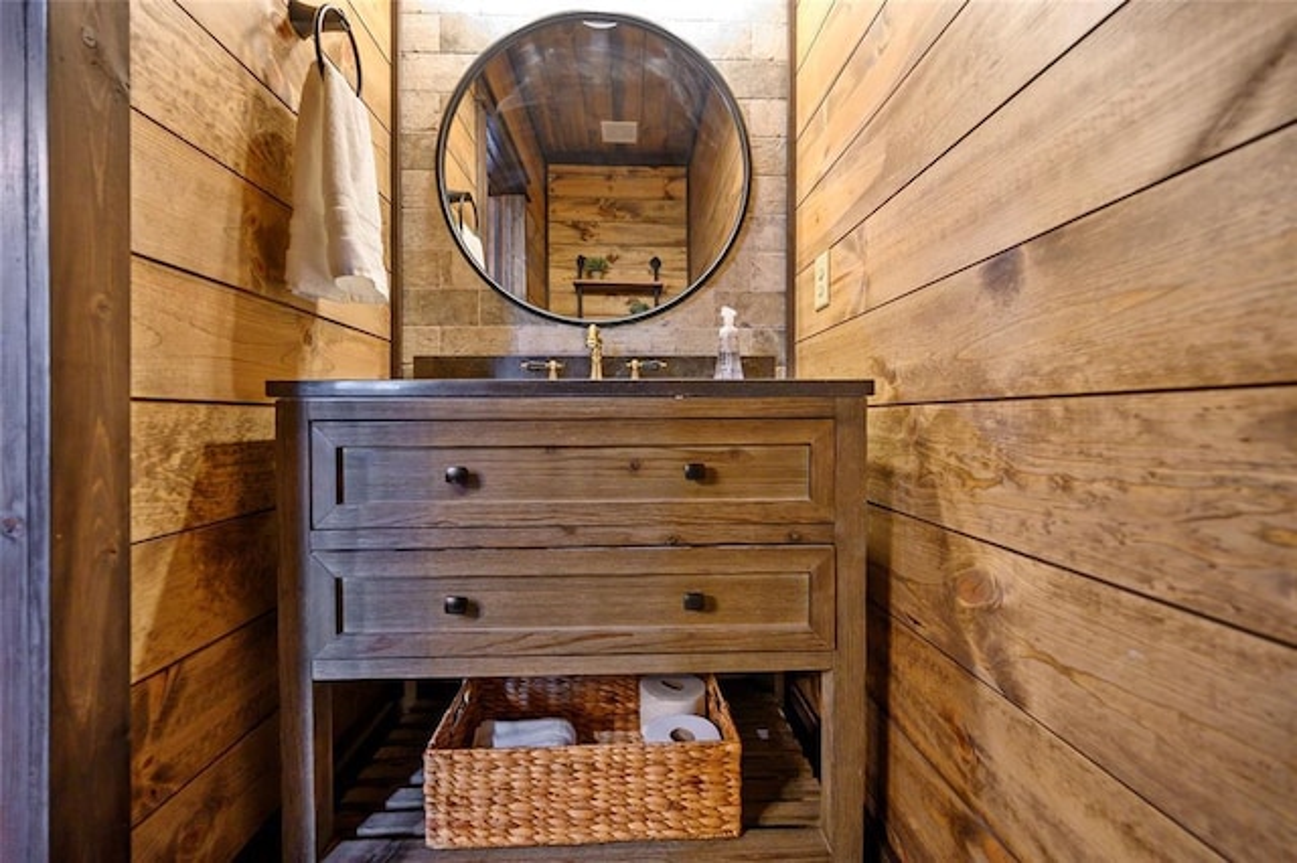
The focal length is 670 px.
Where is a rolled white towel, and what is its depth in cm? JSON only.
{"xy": [523, 734], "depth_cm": 106.2}
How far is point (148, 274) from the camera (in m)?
0.82
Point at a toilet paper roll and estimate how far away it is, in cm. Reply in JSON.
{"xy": [679, 730], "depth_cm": 106.6}
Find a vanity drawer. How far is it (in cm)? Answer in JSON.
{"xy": [570, 475], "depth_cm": 90.9}
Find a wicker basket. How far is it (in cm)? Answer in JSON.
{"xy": [574, 774], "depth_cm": 94.1}
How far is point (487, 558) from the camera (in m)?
0.90
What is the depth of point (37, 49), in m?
0.70
